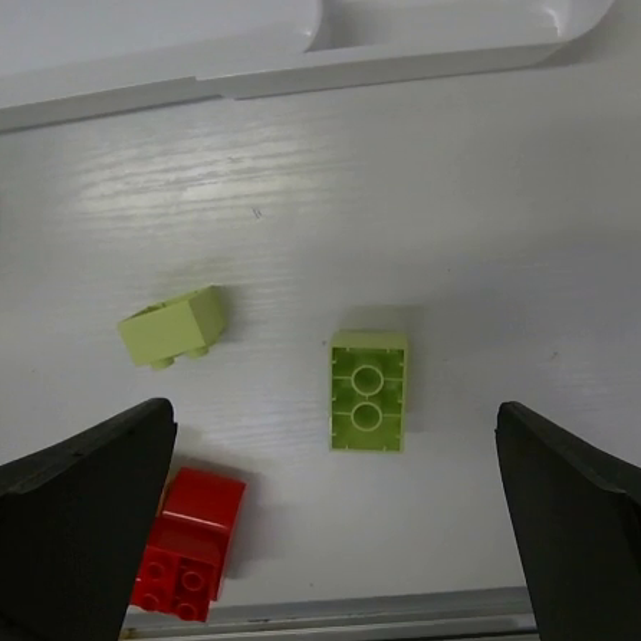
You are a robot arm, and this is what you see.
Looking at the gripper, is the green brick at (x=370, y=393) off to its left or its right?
right
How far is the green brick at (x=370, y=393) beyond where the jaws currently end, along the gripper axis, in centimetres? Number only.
5.0
